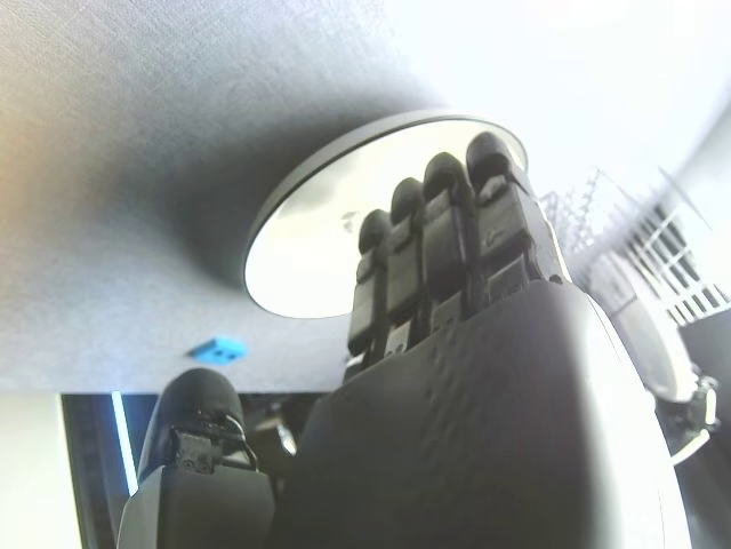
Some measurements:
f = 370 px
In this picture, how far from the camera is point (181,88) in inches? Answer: about 5.2 inches
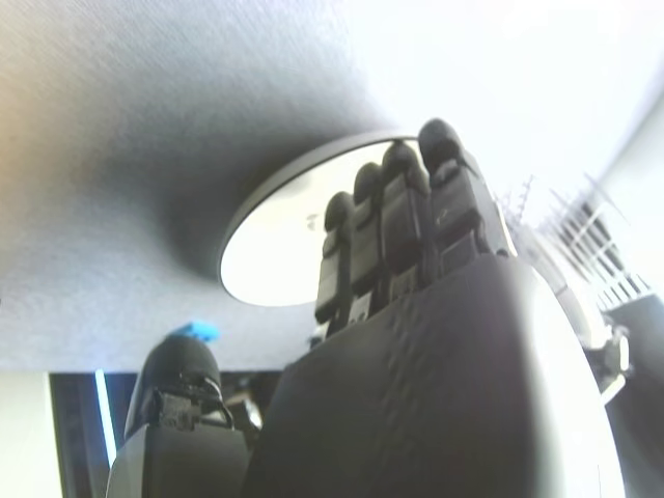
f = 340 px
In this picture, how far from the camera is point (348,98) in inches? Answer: about 6.9 inches
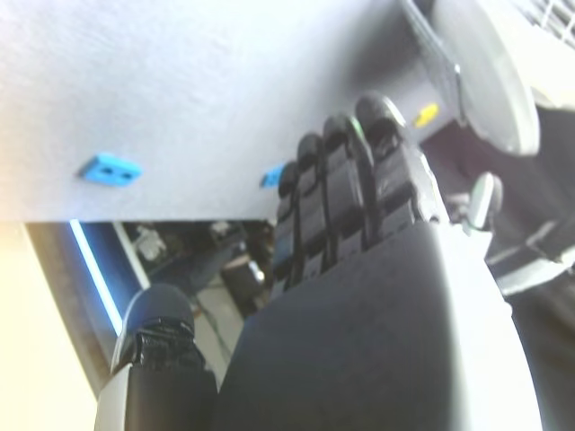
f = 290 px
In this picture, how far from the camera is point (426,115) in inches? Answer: about 24.9 inches
